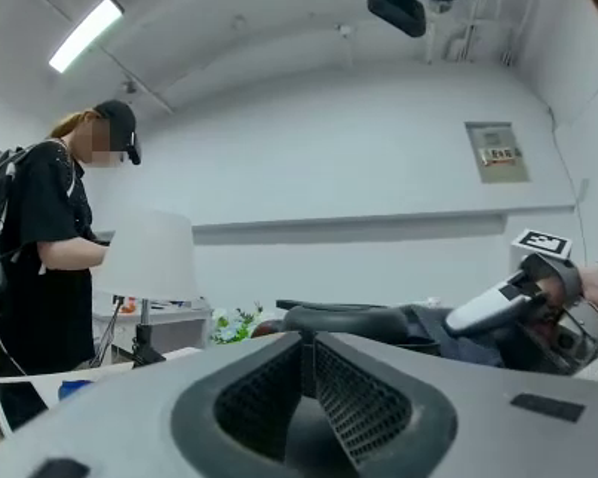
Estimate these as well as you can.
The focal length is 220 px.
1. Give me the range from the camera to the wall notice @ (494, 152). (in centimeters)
Roughly 136.1 cm.
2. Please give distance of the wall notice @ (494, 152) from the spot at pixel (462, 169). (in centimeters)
Estimated: 37.1 cm.
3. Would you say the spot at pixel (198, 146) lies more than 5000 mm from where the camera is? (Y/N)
N.
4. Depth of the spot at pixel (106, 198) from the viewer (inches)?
The camera is 108.3 in from the spot at pixel (106, 198).
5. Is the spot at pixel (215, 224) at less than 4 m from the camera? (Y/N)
Y.
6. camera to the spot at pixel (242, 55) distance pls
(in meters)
Somewhere near 1.900 m.
